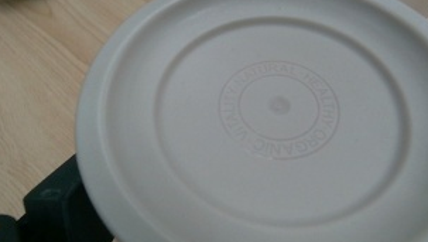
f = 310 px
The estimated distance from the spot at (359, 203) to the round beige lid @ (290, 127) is 0.02 m.
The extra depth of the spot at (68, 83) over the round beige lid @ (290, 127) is 0.11 m.
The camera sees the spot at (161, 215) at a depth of 0.06 m.
